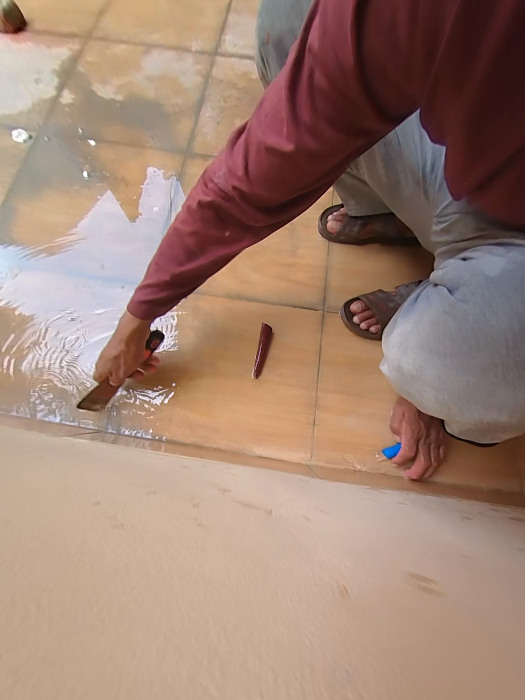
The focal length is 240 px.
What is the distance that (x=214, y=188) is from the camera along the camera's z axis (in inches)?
10.64

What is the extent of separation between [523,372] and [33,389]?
69.3 centimetres

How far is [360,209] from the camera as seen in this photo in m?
0.508

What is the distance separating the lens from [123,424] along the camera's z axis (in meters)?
0.463

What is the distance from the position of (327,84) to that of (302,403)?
1.388ft

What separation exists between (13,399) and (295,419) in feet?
1.812

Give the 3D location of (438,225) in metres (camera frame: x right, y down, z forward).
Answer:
(0.253, -0.179, 0.346)

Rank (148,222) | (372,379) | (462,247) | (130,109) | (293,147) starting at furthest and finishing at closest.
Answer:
(130,109) → (148,222) → (372,379) → (462,247) → (293,147)

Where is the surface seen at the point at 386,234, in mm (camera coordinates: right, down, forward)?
(276, -257, 533)

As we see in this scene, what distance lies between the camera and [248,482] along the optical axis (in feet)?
0.869

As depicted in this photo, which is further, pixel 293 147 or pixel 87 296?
pixel 87 296

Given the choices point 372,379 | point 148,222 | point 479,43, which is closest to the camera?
point 479,43

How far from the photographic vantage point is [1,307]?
0.517m

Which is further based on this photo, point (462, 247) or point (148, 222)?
point (148, 222)

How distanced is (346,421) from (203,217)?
416mm

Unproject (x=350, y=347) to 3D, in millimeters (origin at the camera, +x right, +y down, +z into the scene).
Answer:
(182, -6, 500)

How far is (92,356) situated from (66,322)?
0.333 feet

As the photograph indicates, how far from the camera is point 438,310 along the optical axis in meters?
0.177

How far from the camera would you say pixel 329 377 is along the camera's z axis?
0.486m

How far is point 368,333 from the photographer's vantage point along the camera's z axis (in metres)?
0.497

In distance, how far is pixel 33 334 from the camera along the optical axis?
504 mm

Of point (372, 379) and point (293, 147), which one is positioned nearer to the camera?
point (293, 147)

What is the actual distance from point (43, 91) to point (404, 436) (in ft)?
4.110
